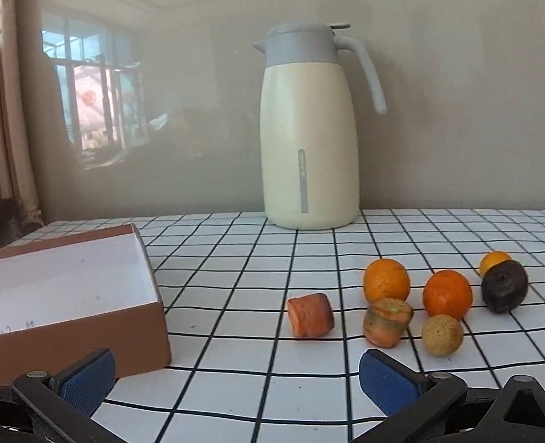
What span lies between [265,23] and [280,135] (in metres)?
0.234

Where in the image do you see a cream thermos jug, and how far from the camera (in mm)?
[309,129], 451 mm

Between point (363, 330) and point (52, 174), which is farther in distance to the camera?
point (52, 174)

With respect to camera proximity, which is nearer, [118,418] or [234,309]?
[118,418]

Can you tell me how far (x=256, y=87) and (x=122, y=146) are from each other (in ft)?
0.855

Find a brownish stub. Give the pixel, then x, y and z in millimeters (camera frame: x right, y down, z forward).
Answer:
(387,322), at (73, 62, 224)

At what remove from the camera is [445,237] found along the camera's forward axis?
0.434m

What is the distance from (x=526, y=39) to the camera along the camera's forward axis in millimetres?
489

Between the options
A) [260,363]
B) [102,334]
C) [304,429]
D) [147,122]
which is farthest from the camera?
[147,122]

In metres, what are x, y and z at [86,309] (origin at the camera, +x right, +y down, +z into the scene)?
(-0.160, 0.074, 0.290)

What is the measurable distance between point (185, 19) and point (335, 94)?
31.0 centimetres

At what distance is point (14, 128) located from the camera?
0.606 metres

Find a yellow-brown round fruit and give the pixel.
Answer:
(442, 334)

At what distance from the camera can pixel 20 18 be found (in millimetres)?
586

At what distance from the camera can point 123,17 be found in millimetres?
573

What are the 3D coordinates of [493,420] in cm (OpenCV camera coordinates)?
(5.1, 4.2, 6.4)

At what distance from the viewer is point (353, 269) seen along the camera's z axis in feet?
1.167

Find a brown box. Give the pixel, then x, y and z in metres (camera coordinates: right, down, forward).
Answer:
[2,347], at (-0.157, 0.070, 0.169)

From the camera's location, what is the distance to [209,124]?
606 millimetres

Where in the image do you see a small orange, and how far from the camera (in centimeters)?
(495, 260), 28.5 centimeters

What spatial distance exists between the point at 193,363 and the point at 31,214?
0.622 m

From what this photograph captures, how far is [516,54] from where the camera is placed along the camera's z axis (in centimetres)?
50.1

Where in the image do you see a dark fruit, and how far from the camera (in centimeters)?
[504, 285], 24.7 centimeters
